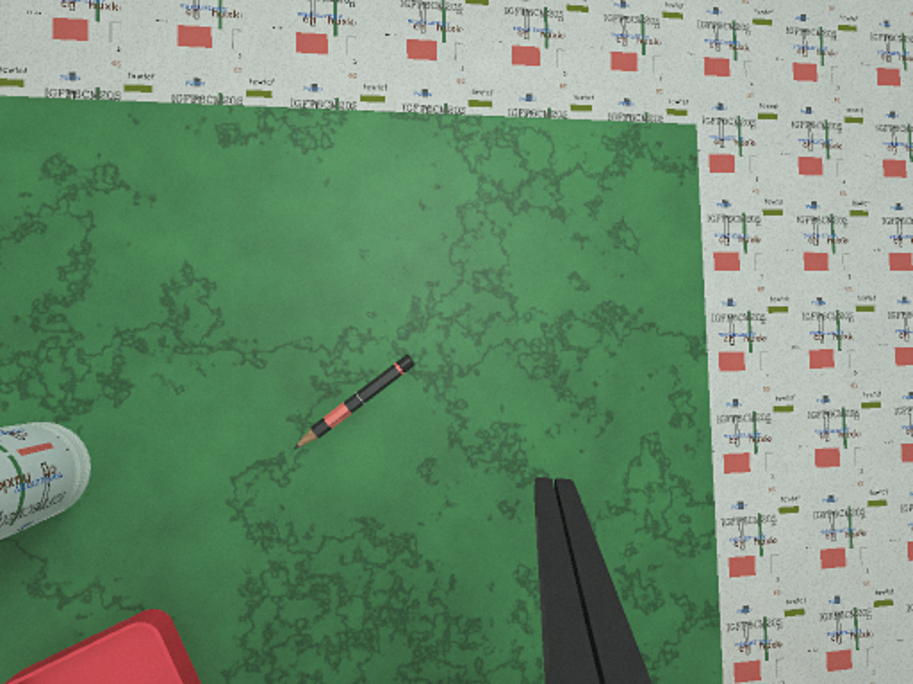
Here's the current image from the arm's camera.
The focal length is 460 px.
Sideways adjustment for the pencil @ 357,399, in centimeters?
left by 11.4 cm

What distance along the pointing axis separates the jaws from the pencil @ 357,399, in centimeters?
roughly 17.2 cm

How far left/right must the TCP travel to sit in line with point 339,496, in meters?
left by 0.127 m

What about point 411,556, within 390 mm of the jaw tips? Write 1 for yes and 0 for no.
1

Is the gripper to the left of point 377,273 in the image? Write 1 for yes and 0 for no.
0

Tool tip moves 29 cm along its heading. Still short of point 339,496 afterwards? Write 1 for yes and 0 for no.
0

